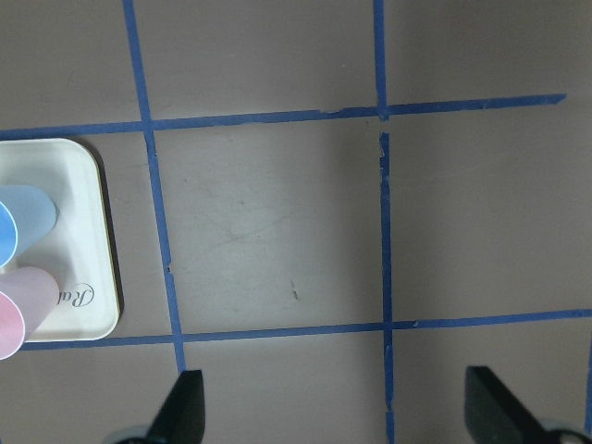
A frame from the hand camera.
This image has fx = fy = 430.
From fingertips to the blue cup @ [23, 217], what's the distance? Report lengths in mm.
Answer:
352 mm
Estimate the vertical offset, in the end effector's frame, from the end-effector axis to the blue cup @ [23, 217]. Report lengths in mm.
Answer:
37 mm up
